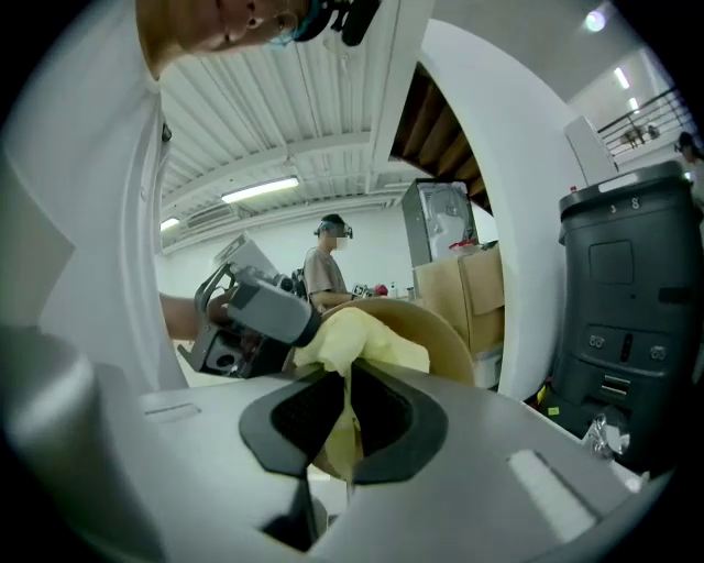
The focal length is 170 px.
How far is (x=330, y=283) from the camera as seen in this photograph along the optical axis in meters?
1.07

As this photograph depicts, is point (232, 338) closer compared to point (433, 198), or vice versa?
point (232, 338)

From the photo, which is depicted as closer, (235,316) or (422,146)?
(235,316)

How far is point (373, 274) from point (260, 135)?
2891mm

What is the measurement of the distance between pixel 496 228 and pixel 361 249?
2840mm

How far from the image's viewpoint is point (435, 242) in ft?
4.43

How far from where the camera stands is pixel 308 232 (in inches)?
130.11

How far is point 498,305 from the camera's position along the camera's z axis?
0.58 meters

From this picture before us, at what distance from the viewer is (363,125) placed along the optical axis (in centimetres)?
156.8

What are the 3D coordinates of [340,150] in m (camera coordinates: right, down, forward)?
(-0.138, -1.627, 1.774)

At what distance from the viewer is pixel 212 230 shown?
2961 millimetres

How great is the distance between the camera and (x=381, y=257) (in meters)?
3.33

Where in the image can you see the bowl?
(446, 329)

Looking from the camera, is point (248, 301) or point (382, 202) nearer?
point (248, 301)

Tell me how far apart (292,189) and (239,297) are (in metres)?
3.31

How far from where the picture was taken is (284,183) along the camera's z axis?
1.95 metres

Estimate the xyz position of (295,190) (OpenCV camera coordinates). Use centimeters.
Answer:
(-105.5, -167.4, 282.4)

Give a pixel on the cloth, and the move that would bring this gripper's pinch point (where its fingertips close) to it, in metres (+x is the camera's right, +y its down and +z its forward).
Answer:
[364,340], offset (0.015, -0.014, -0.005)

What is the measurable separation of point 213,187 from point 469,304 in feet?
11.54
